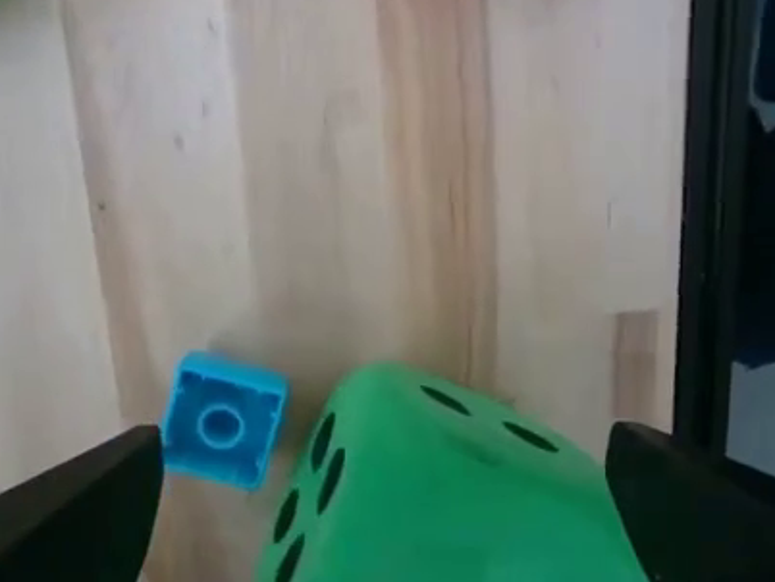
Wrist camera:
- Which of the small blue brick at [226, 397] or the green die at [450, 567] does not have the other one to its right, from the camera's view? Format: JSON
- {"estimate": "the green die"}
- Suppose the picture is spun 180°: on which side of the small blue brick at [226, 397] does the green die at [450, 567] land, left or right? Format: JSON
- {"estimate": "left"}
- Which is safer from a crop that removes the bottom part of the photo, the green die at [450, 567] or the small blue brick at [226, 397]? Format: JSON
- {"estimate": "the small blue brick"}
